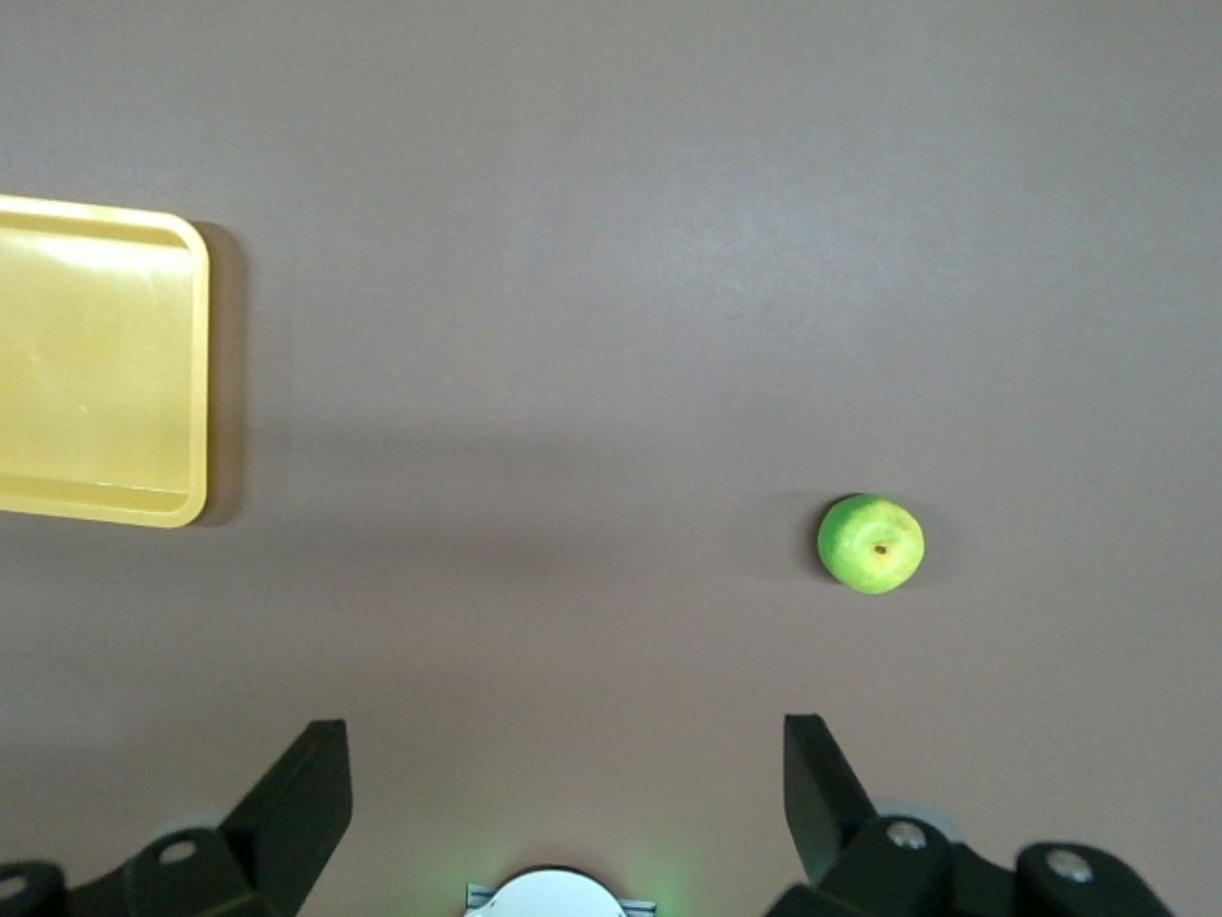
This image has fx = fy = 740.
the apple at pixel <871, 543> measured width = 8.0cm
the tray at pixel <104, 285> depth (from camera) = 62.4cm
